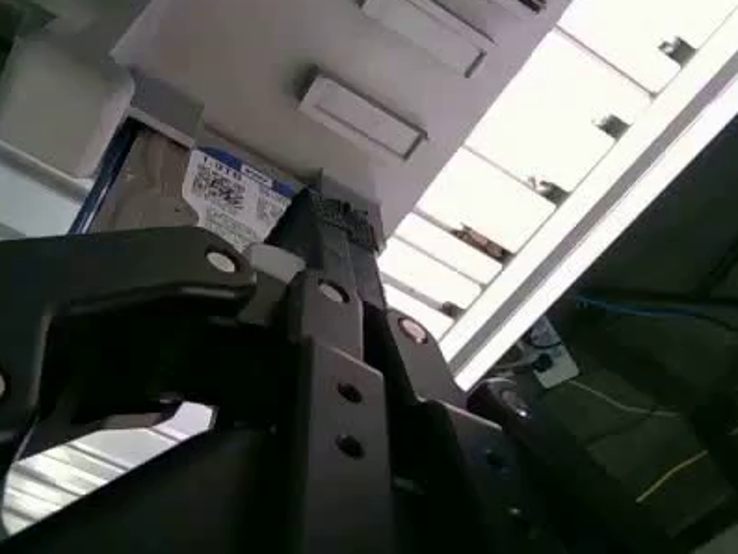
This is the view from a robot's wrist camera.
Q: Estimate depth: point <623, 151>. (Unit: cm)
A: approximately 36.0 centimeters
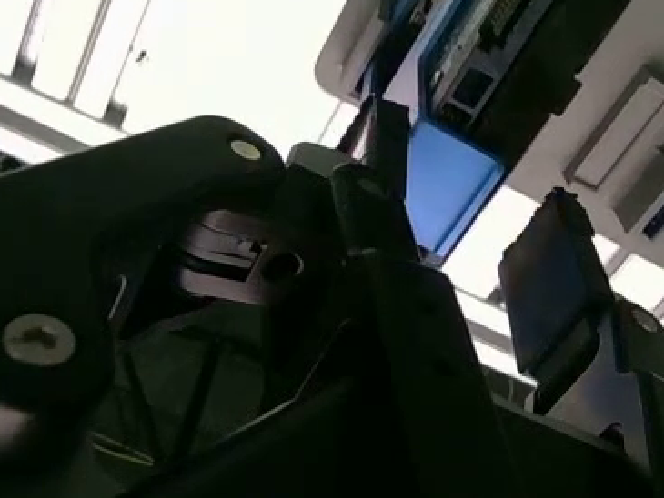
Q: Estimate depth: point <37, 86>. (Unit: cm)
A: approximately 32.3 centimeters
